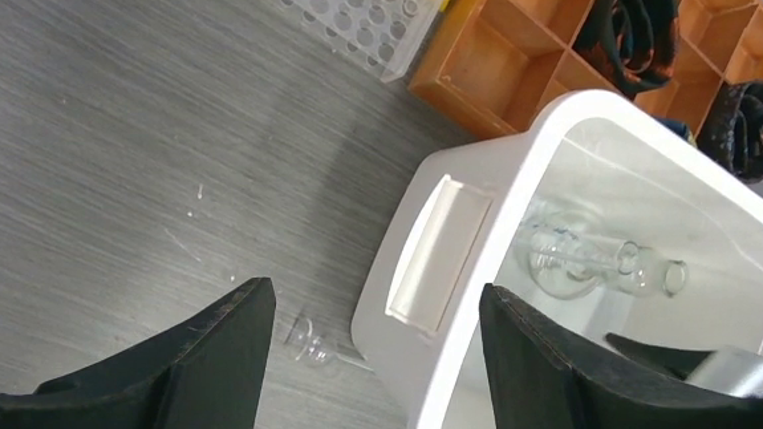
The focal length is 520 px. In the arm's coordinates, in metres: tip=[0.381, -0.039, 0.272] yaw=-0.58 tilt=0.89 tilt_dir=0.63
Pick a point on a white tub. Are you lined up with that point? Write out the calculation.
White tub: at (596, 153)
Spot straight below the gripper: (239, 232)
Error right in the image ≈ 0.197 m
Error up in the image ≈ 0.057 m
Image right, in the arm's axes = (cos(yaw), sin(yaw)) = (cos(-0.58), sin(-0.58)) = (0.836, -0.548)
Image up, in the arm's axes = (-sin(yaw), cos(yaw)) = (0.548, 0.836)
Move = error right * image right + error up * image up = 0.197 * (0.836, -0.548) + 0.057 * (0.548, 0.836) = (0.196, -0.060) m
Target = tip + move = (0.381, -0.039) + (0.196, -0.060) = (0.577, -0.099) m
Distance to move = sqrt(0.196^2 + (-0.060)^2) = 0.205 m
Lined up (within 0.02 m)? 0.205 >= 0.02, so no
